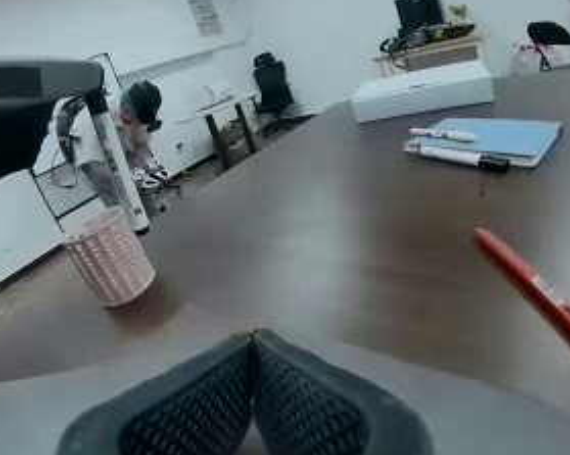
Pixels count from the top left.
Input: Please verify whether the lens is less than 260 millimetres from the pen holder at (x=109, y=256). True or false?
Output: False
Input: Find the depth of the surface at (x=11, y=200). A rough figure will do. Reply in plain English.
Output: It's about 2256 millimetres away.
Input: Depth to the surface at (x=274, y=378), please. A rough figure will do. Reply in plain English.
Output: I'd estimate 100 millimetres.
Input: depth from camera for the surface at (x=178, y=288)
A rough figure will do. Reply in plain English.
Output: That's 356 millimetres.
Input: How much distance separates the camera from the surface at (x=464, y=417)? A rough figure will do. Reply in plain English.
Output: 158 millimetres from the camera.
